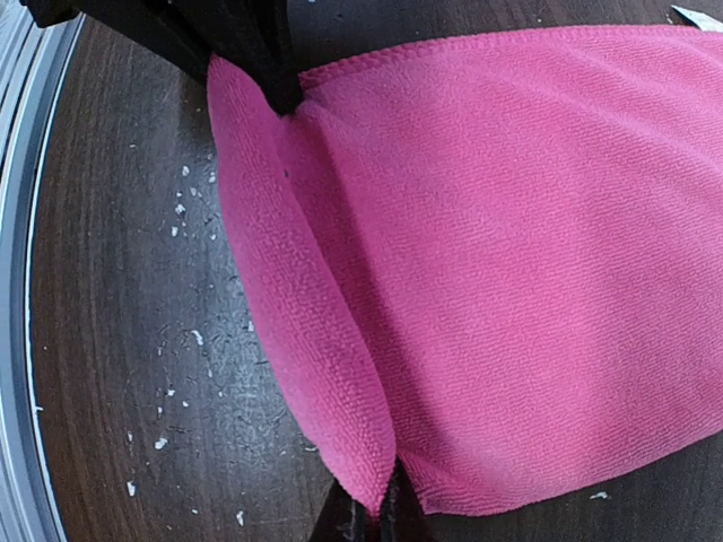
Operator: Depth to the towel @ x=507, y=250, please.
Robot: Its depth is about 105 millimeters.
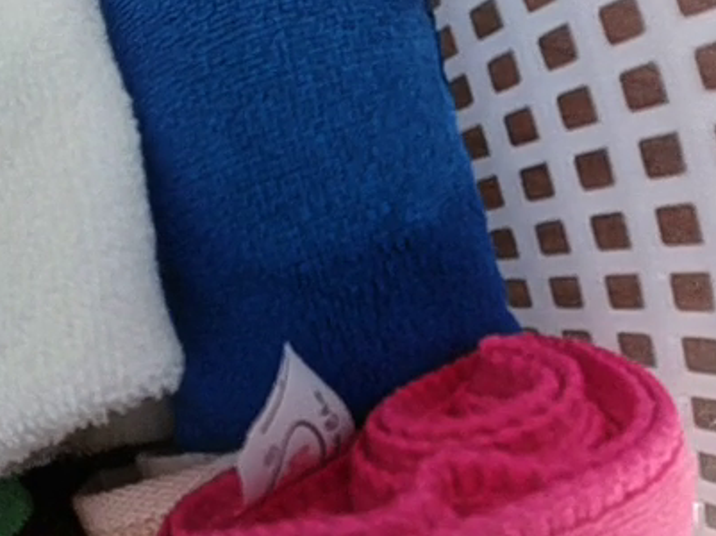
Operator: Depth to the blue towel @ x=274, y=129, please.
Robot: Its depth is about 79 millimeters.
